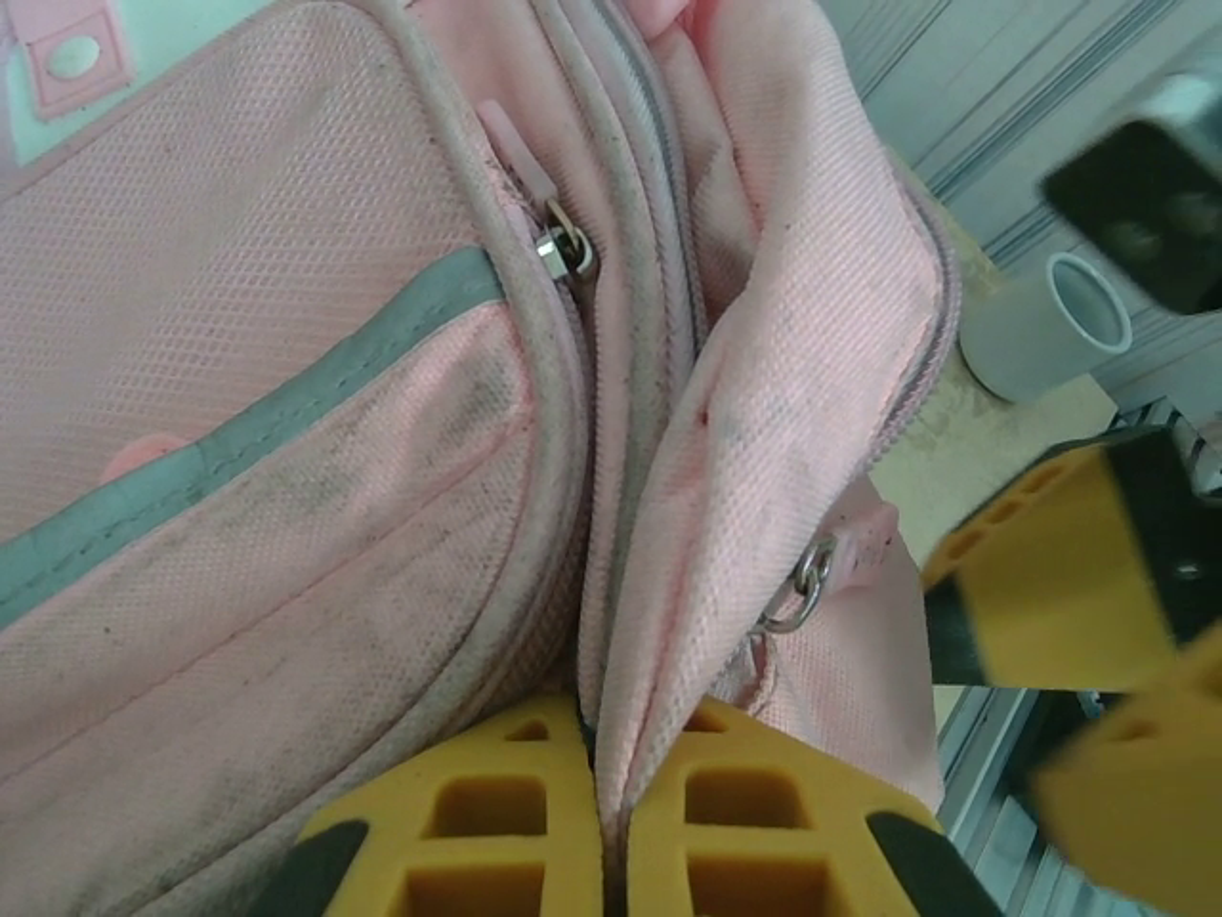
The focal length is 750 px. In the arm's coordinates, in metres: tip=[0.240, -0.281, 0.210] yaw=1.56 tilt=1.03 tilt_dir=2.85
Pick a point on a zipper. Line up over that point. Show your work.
Zipper: at (566, 245)
Where the gripper would land: (609, 725)
Offset right in the picture ≈ -0.020 m
Offset up in the picture ≈ 0.051 m
Picture right, in the arm's axes = (cos(yaw), sin(yaw)) = (cos(1.56), sin(1.56)) = (0.011, 1.000)
Picture up, in the arm's axes = (-sin(yaw), cos(yaw)) = (-1.000, 0.011)
Move = offset right × picture right + offset up × picture up = -0.020 × (0.011, 1.000) + 0.051 × (-1.000, 0.011) = (-0.051, -0.019) m
Target = tip + move = (0.240, -0.281) + (-0.051, -0.019) = (0.189, -0.300) m
Distance to move = √((-0.051)² + (-0.019)²) = 0.054 m
Already lined up (within 0.02 m)? 0.054 ≥ 0.02, so no
